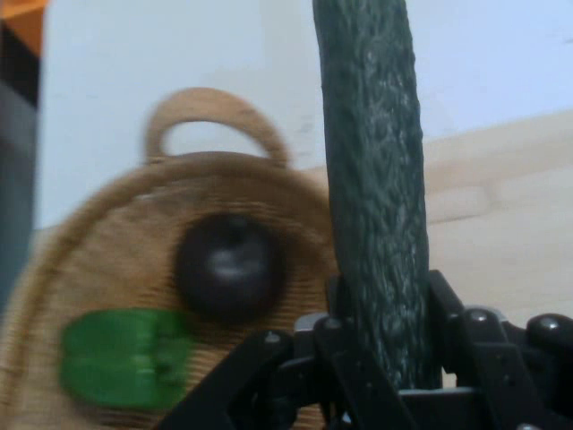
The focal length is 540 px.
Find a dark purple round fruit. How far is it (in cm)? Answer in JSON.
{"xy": [228, 267], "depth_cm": 34.8}
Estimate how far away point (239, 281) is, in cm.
34.6
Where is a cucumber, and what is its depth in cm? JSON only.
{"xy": [377, 179], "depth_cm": 15.8}
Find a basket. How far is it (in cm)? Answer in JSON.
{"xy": [108, 260], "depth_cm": 38.3}
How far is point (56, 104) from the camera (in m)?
0.514
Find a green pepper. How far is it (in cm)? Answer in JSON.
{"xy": [124, 357], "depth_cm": 34.4}
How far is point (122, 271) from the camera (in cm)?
38.4
